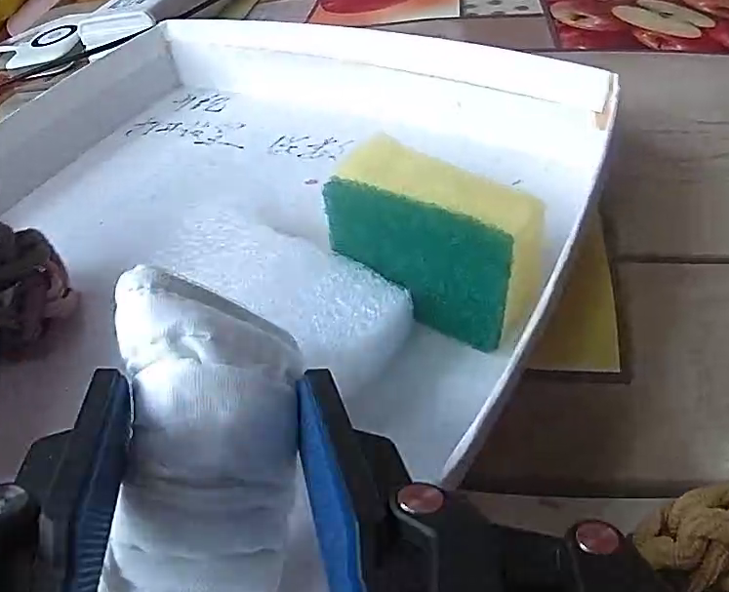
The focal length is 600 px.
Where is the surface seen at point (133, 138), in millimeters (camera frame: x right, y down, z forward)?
(-118, -82, 288)

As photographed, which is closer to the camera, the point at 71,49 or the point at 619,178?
the point at 619,178

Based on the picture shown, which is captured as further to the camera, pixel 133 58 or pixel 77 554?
pixel 133 58

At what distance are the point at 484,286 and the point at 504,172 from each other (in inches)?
3.37

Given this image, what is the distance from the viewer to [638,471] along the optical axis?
0.14m

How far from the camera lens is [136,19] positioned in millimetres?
345

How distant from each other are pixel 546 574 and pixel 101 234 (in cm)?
21.6

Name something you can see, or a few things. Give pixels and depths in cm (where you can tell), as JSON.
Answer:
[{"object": "folded white towel", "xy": [210, 429], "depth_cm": 10.5}, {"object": "knotted rope", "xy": [727, 546]}, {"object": "fruit-print tablecloth", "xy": [708, 176], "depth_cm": 21.8}, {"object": "yellow-and-green sponge", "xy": [434, 234], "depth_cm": 15.8}]

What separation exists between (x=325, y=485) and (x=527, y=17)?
33.3cm

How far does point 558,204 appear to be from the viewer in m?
0.21

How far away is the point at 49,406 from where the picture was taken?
17.0 cm

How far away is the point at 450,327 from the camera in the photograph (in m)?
0.17

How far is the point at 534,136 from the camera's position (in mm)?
224

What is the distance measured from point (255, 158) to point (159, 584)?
19.5cm

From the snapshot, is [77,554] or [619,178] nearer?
[77,554]

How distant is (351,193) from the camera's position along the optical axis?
0.547 feet

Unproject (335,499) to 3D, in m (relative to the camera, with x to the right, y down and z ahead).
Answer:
(-0.003, 0.030, 0.086)

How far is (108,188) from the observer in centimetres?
25.7
